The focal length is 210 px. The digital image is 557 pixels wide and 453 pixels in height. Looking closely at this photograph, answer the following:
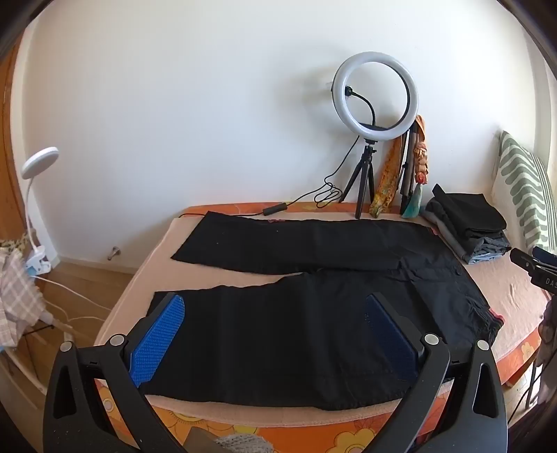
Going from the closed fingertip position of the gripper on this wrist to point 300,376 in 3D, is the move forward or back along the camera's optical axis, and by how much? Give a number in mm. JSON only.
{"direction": "forward", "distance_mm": 76}

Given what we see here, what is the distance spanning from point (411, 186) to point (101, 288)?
1.254 m

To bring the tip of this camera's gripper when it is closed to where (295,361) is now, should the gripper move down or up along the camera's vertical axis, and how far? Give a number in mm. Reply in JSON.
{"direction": "down", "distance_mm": 120}

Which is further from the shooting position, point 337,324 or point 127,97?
point 127,97

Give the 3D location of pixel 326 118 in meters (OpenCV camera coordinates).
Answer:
(0.135, -0.296, 0.497)

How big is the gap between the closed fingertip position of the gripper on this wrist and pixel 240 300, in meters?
0.199

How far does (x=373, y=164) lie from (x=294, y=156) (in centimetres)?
23.0

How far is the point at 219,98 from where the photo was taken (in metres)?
0.475

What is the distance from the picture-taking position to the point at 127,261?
786 millimetres

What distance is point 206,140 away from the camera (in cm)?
53.7

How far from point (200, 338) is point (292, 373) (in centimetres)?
12.6

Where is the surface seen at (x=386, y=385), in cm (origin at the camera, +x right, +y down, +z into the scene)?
(13.3, 18.3, 18.4)

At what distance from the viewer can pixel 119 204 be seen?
2.111 feet

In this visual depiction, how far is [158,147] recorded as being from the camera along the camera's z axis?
1.784 ft

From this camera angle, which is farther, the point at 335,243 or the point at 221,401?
the point at 335,243

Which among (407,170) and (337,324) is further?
(407,170)

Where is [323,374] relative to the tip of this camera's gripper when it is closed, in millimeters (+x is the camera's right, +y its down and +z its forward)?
(57, 131, 77)

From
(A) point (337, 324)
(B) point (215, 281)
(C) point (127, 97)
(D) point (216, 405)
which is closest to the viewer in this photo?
(D) point (216, 405)

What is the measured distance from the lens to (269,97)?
0.474 m

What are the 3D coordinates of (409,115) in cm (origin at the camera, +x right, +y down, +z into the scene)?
(33.0, -28.7, 39.7)

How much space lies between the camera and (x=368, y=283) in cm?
32.2

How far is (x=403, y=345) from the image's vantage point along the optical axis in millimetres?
64

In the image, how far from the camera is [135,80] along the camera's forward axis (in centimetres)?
42.1

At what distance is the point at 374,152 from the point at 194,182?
1.690ft

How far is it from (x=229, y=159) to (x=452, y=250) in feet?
2.071

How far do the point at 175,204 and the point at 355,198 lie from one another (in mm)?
560

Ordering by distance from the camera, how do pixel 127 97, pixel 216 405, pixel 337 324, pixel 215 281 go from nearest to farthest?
pixel 216 405 < pixel 337 324 < pixel 215 281 < pixel 127 97
